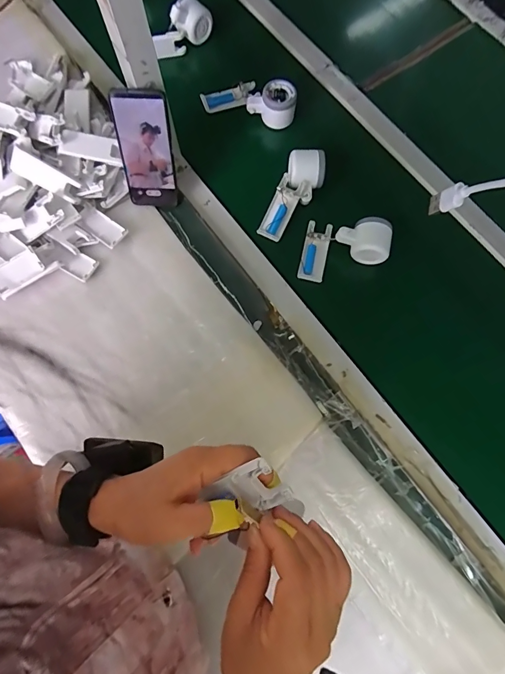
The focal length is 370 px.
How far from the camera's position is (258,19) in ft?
2.379

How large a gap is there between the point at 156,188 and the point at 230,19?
418mm

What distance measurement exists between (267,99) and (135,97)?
245 millimetres

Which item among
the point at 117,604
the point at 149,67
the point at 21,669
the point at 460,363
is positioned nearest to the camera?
the point at 21,669

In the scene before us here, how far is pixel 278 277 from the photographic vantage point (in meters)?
0.601

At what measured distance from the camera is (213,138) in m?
0.706

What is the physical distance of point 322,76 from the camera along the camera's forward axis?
0.704 metres

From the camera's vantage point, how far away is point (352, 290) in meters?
0.861

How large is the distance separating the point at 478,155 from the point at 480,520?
0.714 metres

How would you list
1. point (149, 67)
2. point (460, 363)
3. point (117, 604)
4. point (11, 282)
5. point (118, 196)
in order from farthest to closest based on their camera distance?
1. point (460, 363)
2. point (118, 196)
3. point (11, 282)
4. point (149, 67)
5. point (117, 604)

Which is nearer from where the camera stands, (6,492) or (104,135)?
(6,492)

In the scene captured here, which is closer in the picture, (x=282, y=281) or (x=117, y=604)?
(x=117, y=604)

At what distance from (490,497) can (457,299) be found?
0.392 metres

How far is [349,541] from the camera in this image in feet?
1.625

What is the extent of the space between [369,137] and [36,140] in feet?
1.920

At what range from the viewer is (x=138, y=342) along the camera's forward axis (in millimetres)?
569

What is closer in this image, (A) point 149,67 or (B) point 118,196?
(A) point 149,67

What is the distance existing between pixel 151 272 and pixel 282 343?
231mm

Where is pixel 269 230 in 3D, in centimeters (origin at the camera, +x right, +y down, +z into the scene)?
(2.8, -17.4, 61.0)

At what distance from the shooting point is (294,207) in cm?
61.4

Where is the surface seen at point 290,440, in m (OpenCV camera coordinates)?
(0.054, 0.144, 0.522)

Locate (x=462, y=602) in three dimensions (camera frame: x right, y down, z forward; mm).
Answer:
(267, 337, 475)

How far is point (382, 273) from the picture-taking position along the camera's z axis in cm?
84.2
